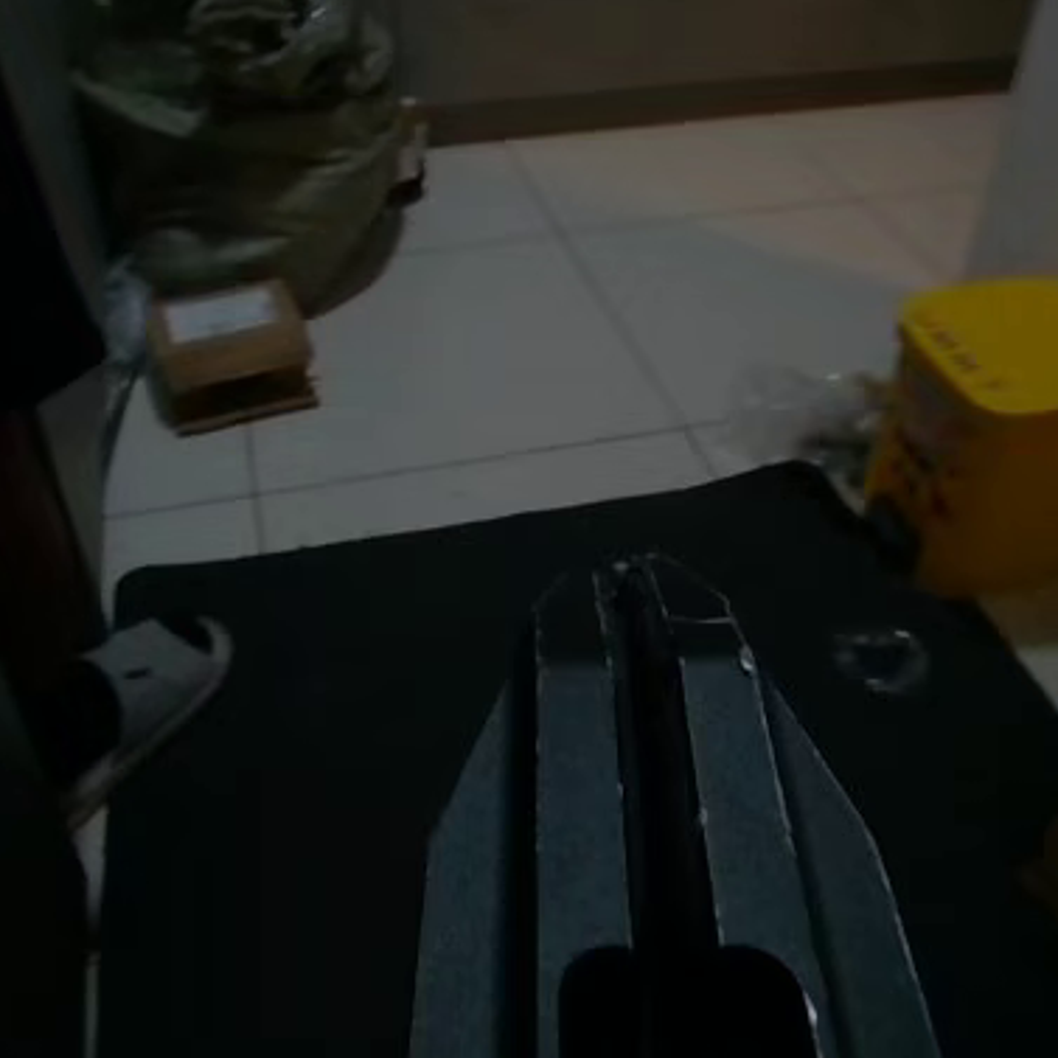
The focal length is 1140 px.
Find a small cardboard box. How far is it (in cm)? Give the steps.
Position in the image: (228, 349)
Edges: (154, 371), (309, 342)
Size in the image = √((309 - 154)² + (371 - 342)²) = 158 px
Actual size ≈ 20.2 cm
Depth = focal length · actual size / size in the image = 1140 · 20.2 / 158 = 145.7 cm
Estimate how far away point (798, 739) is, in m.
0.081
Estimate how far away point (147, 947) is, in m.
0.962
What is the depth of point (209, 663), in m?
1.176
